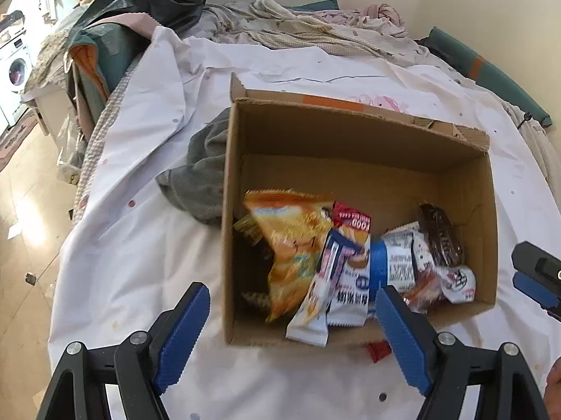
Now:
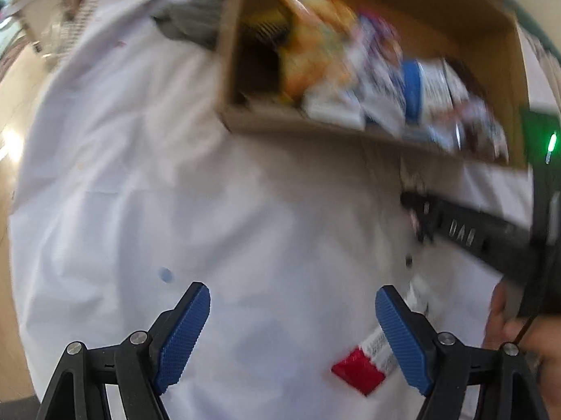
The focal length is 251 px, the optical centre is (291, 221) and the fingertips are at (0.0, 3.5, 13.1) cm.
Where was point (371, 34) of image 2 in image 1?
[336, 257]
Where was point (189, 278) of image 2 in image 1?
out of view
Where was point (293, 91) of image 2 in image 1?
[278, 312]
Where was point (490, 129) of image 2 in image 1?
[450, 289]
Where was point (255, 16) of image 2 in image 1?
[243, 223]
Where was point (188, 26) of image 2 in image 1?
[188, 205]
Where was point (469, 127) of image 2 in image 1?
[427, 297]
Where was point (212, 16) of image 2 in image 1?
[209, 193]
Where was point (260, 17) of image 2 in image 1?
[247, 225]
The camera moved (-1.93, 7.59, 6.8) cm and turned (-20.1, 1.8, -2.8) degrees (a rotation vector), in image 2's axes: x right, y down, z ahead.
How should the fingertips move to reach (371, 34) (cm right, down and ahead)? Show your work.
Same point in image 1: (336, 257)
Lens distortion: too large to triangulate
Depth by eye ≈ 11.6 cm
Right of the camera ≈ 4.9 cm
Down from the camera ≈ -11.5 cm
Offset = (right, down, depth) - fingertips = (4.9, -11.5, 11.6) - (0.0, 3.5, 13.1) = (4.9, -15.0, -1.5) cm
Between the fingers? no
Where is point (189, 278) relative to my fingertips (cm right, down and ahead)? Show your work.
Same point in image 1: out of view, so can't triangulate
Depth by eye ≈ 15.9 cm
Right of the camera ≈ -7.0 cm
Down from the camera ≈ 3.9 cm
Offset = (right, down, depth) - fingertips = (-7.0, 3.9, 15.9) - (0.0, 3.5, 13.1) = (-7.0, 0.4, 2.8) cm
Between the fingers? no
